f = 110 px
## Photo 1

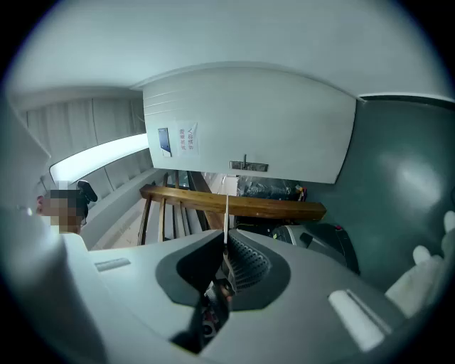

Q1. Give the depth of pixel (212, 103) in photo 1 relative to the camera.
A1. About 73.1 centimeters.

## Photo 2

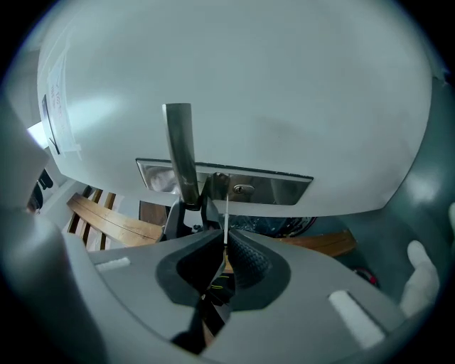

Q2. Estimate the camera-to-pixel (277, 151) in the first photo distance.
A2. Depth: 82.9 centimeters.

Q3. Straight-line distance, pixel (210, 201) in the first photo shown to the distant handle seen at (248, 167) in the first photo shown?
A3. roughly 53.4 centimeters

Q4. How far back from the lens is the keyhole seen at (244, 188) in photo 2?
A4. I'd estimate 17.3 centimeters.

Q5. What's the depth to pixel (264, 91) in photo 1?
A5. The depth is 63.1 centimeters.

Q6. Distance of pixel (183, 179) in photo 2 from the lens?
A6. Maybe 10.0 centimeters.

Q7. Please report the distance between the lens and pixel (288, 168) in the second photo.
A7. Looks like 15.0 centimeters.

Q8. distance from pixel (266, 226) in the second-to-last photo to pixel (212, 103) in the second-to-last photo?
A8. Around 177.4 centimeters.

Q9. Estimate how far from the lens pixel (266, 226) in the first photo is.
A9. I'd estimate 161.5 centimeters.

